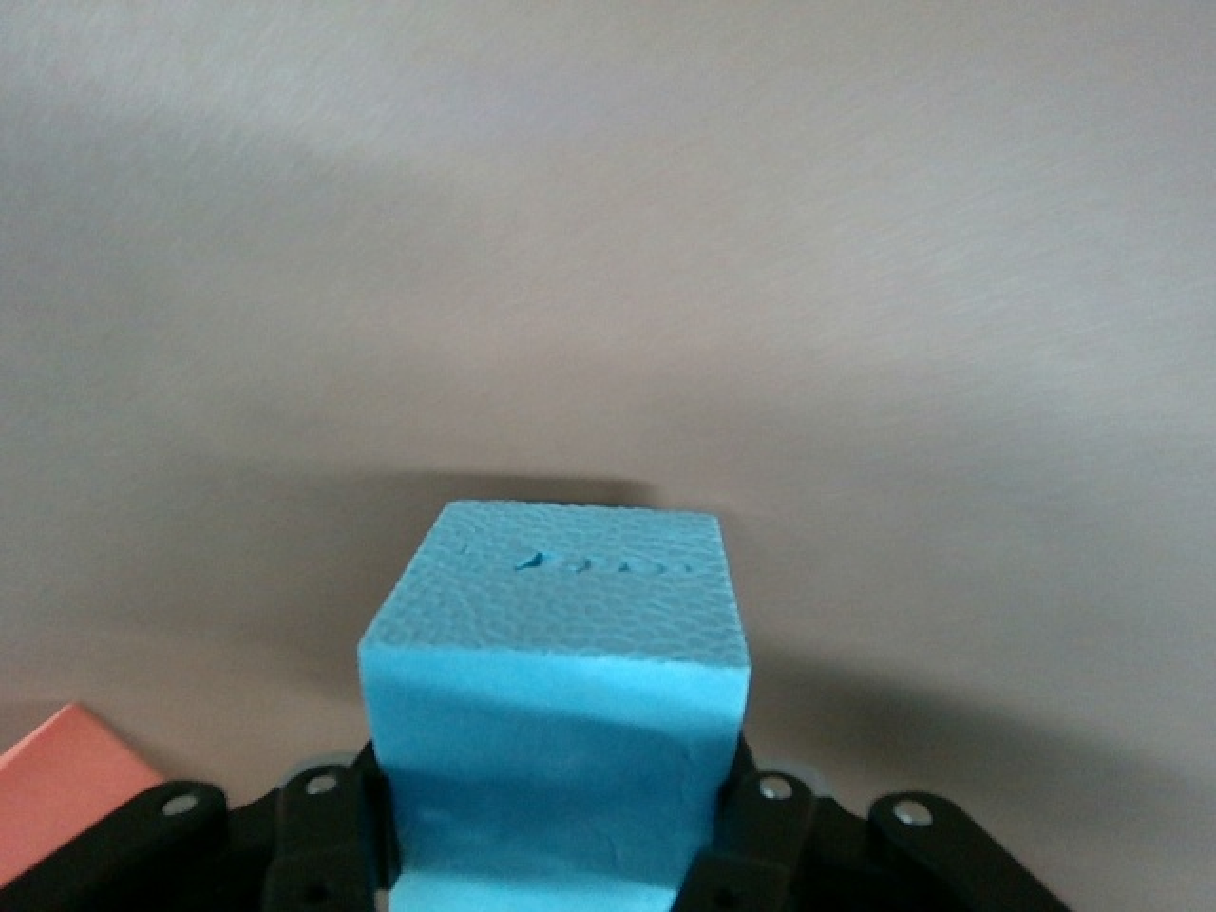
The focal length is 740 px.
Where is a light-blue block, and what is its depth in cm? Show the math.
Position in the image: (555, 665)
Edges: (368, 707), (744, 704)
Apparent size = sqrt((744 - 368)^2 + (707 - 704)^2) = 376 px
Physical size: about 5.7 cm
Depth = focal length * physical size / apparent size = 740 * 5.7 / 376 = 11.2 cm
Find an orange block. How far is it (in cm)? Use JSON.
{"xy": [69, 770], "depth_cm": 18.8}
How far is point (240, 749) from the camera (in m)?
0.205
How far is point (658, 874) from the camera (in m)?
0.122
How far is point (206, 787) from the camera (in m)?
0.111
